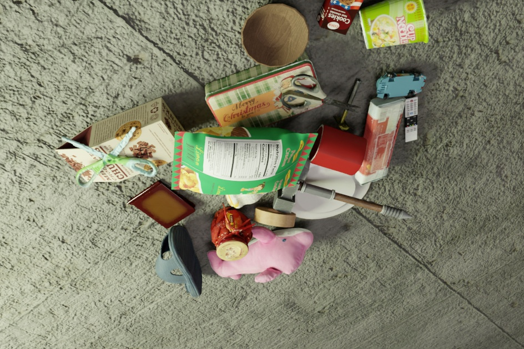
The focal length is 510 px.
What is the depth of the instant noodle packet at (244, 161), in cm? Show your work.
Edges: (173, 158), (308, 158)
Physical size across the line of sight ≈ 25.8 cm
Apparent size = 308 − 173 = 135 px
Distance = focal length × physical size / apparent size = 510 × 25.8 / 135 = 97.5 cm
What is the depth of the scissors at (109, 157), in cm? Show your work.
Edges: (75, 179), (156, 167)
Physical size across the line of sight ≈ 14.6 cm
Apparent size = √((156 − 75)² + (179 − 167)²) = 82 px
Distance = focal length × physical size / apparent size = 510 × 14.6 / 82 = 90.8 cm
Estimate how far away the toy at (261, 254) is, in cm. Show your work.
Edges: (208, 251), (304, 256)
Physical size across the line of sight ≈ 23.6 cm
Apparent size = √((304 − 208)² + (256 − 251)²) = 96 px
Distance = focal length × physical size / apparent size = 510 × 23.6 / 96 = 125.4 cm
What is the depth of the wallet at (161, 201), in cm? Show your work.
Edges: (127, 202), (194, 209)
Physical size across the line of sight ≈ 14.7 cm
Apparent size = √((194 − 127)² + (209 − 202)²) = 67 px
Distance = focal length × physical size / apparent size = 510 × 14.7 / 67 = 111.9 cm
